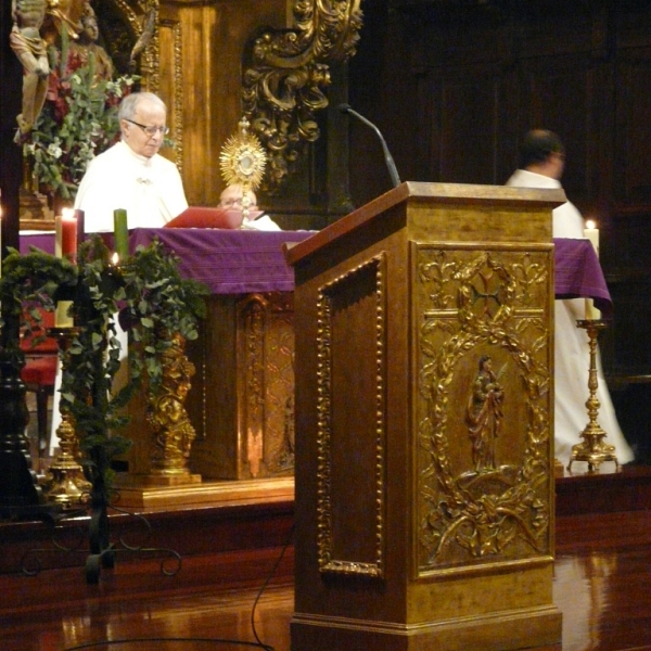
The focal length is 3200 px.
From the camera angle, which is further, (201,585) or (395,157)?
(395,157)

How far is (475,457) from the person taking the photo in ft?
24.5

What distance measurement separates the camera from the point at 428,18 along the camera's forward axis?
19.1 metres

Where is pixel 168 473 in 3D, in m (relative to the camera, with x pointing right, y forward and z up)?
(-0.57, 11.64, -0.54)

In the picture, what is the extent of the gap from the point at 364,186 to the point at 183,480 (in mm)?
7859

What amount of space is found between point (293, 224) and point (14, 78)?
689cm

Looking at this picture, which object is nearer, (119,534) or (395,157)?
(119,534)

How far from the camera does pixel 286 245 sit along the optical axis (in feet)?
25.2

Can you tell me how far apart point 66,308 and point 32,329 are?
0.75 feet

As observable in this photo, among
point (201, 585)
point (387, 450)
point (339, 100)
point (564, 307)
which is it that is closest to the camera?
point (387, 450)

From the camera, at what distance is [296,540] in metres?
7.61

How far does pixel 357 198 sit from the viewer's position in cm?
1942

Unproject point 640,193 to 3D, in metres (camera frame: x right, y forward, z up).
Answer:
(1.74, 17.69, 0.73)

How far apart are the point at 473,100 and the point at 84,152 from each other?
3.87 metres

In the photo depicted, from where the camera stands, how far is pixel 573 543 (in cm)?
1178

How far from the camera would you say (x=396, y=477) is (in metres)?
7.20

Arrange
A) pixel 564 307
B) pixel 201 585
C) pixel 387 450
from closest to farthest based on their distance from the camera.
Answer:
pixel 387 450
pixel 201 585
pixel 564 307

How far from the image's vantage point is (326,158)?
18578 millimetres

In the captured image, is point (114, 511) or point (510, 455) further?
point (114, 511)

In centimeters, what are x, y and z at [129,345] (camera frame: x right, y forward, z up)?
(-71, 1154, -7)

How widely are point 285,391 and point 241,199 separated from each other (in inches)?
71.8

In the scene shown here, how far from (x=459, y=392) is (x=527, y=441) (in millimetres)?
377

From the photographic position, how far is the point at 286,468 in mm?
12328
